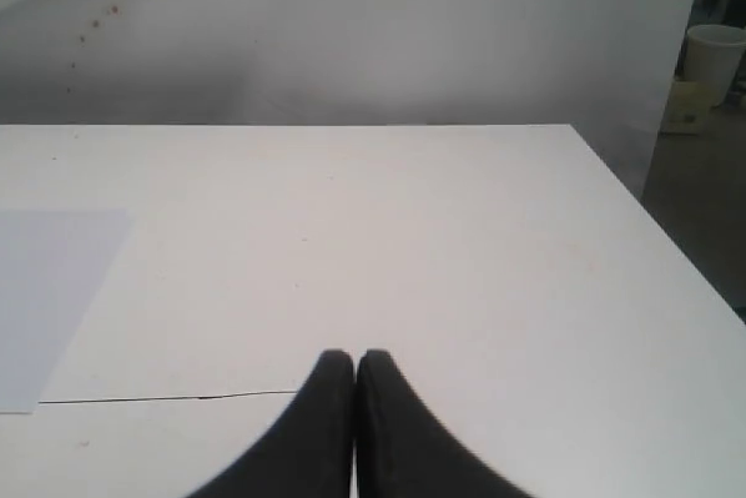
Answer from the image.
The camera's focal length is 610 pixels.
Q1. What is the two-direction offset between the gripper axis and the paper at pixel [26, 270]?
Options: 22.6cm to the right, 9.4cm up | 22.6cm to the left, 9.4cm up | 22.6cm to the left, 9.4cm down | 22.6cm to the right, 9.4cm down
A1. 22.6cm to the left, 9.4cm down

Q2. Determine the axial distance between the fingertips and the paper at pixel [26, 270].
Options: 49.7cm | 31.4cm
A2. 31.4cm

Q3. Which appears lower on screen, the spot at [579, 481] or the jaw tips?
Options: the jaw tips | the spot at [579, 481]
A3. the spot at [579, 481]

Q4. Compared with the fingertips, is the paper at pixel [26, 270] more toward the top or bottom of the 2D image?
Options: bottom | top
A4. top

